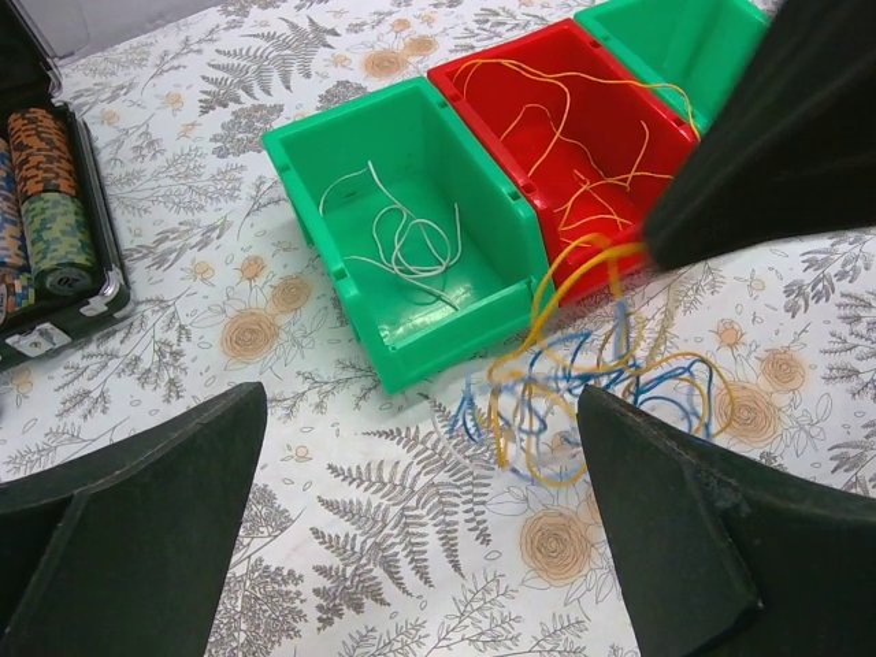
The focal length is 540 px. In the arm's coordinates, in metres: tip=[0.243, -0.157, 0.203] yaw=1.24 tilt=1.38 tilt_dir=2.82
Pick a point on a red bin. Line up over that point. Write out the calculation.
Red bin: at (567, 195)
Going straight down, the gripper lands at: (431, 517)
Offset right in the image: about 0.103 m
Offset up in the image: about 0.235 m
Image right, in the arm's axes = (cos(yaw), sin(yaw)) = (cos(1.24), sin(1.24)) = (0.325, 0.946)
Image up, in the arm's axes = (-sin(yaw), cos(yaw)) = (-0.946, 0.325)
Move = offset right * image right + offset up * image up = 0.103 * (0.325, 0.946) + 0.235 * (-0.946, 0.325) = (-0.189, 0.174) m
Target = tip + move = (0.243, -0.157) + (-0.189, 0.174) = (0.054, 0.017) m
Distance to move = sqrt((-0.189)^2 + 0.174^2) = 0.257 m
Lined up to begin with (within 0.02 m)? 0.257 >= 0.02, so no
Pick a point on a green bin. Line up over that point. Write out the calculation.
Green bin: at (308, 144)
Going straight down, the gripper lands at: (431, 517)
Offset right in the image: about -0.081 m
Offset up in the image: about 0.225 m
Image right, in the arm's axes = (cos(yaw), sin(yaw)) = (cos(1.24), sin(1.24)) = (0.325, 0.946)
Image up, in the arm's axes = (-sin(yaw), cos(yaw)) = (-0.946, 0.325)
Move = offset right * image right + offset up * image up = -0.081 * (0.325, 0.946) + 0.225 * (-0.946, 0.325) = (-0.239, -0.004) m
Target = tip + move = (0.243, -0.157) + (-0.239, -0.004) = (0.004, -0.161) m
Distance to move = sqrt((-0.239)^2 + (-0.004)^2) = 0.239 m
Lined up to begin with (within 0.02 m)? 0.239 >= 0.02, so no
